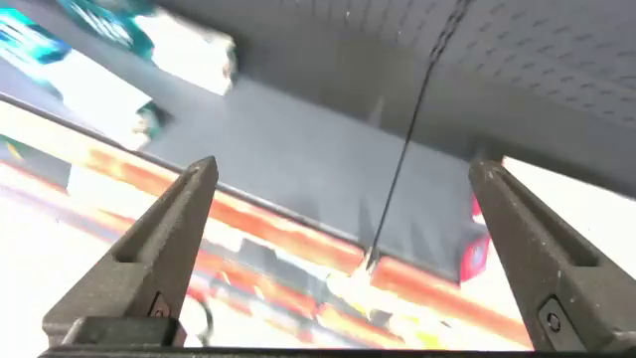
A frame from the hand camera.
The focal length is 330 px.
- Tell which is farther away: the spot at (x=172, y=127) or the spot at (x=516, y=321). Answer in a sentence.
- Seen from the camera, of the spot at (x=172, y=127) and the spot at (x=516, y=321) the further one is the spot at (x=172, y=127).
- Kindly provide the distance between the spot at (x=138, y=125) and the spot at (x=172, y=127). Answer in a sentence.
- A straight line from the spot at (x=138, y=125) to the spot at (x=172, y=127) would be 0.04 metres long.
- Let me check the distance from the spot at (x=60, y=286) to the spot at (x=516, y=321). Answer in a sentence.
- Between the spot at (x=60, y=286) and the spot at (x=516, y=321), the distance is 1.37 metres.
- Depth reading at the spot at (x=567, y=237)? Tell me briefly.
- The spot at (x=567, y=237) sits 0.09 metres from the camera.
- Is the spot at (x=420, y=101) nearer to the camera than the spot at (x=60, y=286), or the other way round? Answer in a sentence.
- Comparing the spot at (x=60, y=286) with the spot at (x=420, y=101), the nearer to the camera is the spot at (x=420, y=101).
